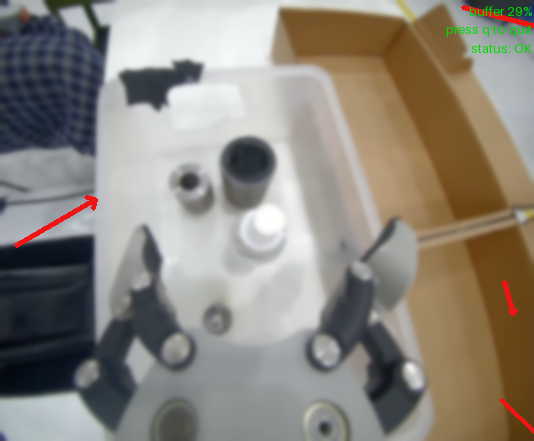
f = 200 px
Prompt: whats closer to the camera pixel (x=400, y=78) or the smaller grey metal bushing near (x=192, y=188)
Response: the smaller grey metal bushing near (x=192, y=188)

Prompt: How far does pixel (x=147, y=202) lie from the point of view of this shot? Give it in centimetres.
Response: 22.5 cm

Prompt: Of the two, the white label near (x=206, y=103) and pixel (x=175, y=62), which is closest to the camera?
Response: pixel (x=175, y=62)

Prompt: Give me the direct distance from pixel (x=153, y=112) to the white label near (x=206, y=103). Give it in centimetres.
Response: 5.0 cm

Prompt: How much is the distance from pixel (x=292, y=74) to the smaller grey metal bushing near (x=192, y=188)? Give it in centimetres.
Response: 14.2 cm

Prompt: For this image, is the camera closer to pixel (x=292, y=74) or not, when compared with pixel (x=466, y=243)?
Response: yes

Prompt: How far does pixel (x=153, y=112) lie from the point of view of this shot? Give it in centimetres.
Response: 18.6 cm

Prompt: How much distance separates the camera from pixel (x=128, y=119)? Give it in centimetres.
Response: 18.0 cm

